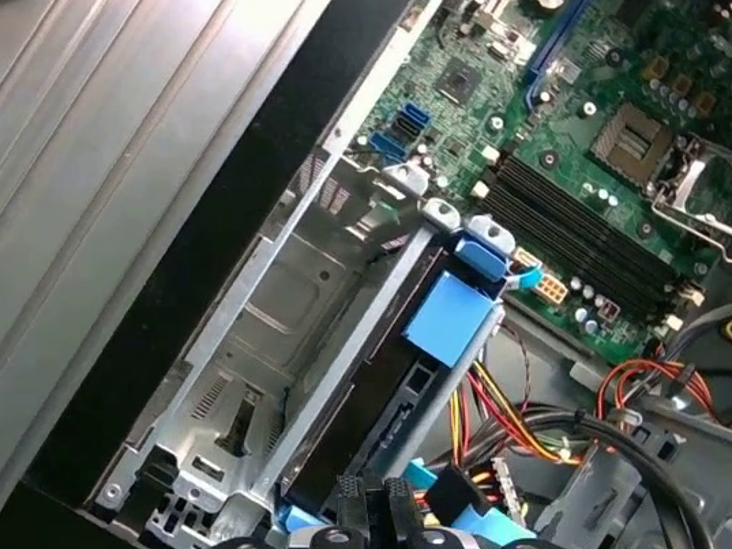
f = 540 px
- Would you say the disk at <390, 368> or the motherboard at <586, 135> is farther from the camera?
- The motherboard sits farther back.
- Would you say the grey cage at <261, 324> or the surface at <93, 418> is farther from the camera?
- The grey cage at <261, 324> sits farther back.
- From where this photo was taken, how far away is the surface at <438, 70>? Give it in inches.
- The surface at <438, 70> sits about 12.6 in away.
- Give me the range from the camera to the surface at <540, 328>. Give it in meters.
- Maybe 0.338 m.
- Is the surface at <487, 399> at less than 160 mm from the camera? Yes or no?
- No
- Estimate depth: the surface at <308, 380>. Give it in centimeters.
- About 26.5 cm.
